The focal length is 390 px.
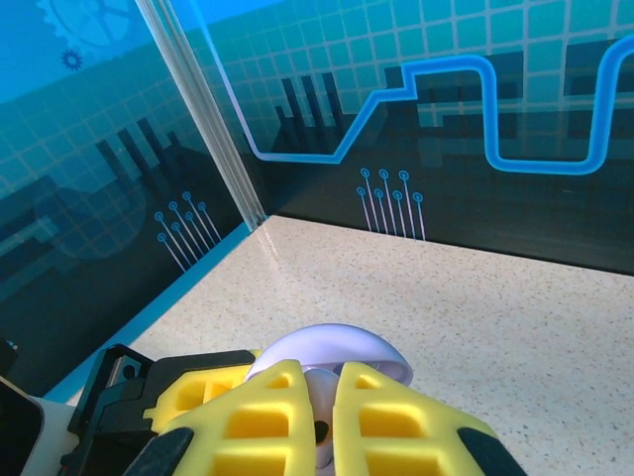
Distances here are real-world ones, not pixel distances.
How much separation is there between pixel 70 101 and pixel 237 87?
0.277m

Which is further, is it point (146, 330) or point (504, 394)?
point (146, 330)

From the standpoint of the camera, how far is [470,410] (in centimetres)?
42.3

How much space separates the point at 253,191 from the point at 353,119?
0.364 meters

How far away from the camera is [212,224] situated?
871mm

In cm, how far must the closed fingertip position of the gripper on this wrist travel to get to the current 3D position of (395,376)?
2.5

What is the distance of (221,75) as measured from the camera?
729mm

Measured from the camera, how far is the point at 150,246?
0.765 meters

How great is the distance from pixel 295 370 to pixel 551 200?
525 millimetres

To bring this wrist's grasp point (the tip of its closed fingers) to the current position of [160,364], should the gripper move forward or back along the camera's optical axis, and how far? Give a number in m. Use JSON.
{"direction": "forward", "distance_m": 0.048}

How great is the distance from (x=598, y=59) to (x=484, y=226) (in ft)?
0.847

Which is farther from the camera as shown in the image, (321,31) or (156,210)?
(156,210)

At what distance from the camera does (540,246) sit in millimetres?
551

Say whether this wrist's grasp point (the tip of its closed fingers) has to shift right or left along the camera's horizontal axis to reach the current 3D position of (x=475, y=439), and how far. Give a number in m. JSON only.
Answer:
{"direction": "right", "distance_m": 0.023}

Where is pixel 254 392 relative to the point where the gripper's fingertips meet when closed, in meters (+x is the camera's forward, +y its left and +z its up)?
(-0.017, 0.014, 0.005)

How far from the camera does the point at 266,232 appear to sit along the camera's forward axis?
0.850 meters

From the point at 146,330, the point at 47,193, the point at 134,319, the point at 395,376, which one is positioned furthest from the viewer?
the point at 134,319

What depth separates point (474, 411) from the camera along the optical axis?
0.421 metres

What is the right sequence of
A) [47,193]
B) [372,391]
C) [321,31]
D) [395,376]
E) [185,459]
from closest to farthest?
[185,459] → [372,391] → [395,376] → [321,31] → [47,193]

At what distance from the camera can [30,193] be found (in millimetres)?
602

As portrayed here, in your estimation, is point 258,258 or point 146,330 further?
point 258,258

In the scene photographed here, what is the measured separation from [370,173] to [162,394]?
57.2 centimetres

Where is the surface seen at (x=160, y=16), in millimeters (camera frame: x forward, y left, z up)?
(690, 283, 405)

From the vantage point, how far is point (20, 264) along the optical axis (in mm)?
606

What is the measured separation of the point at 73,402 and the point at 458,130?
2.365 ft

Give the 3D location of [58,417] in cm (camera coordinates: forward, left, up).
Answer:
(13.8, 9.3, -6.3)

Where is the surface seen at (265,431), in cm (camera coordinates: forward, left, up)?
(7.3, 1.0, -3.6)
